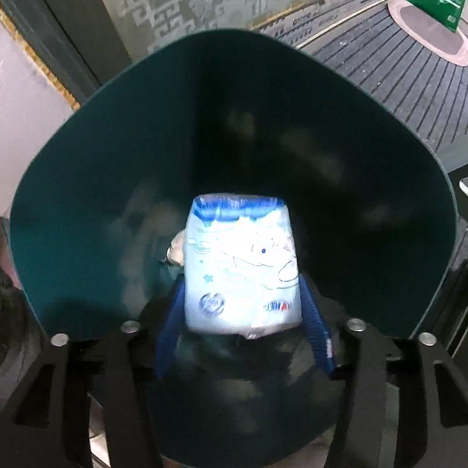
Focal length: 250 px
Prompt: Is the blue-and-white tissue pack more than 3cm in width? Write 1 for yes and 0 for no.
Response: 1

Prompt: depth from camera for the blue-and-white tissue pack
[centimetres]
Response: Along the camera's viewing axis, the blue-and-white tissue pack is 11.7cm out.

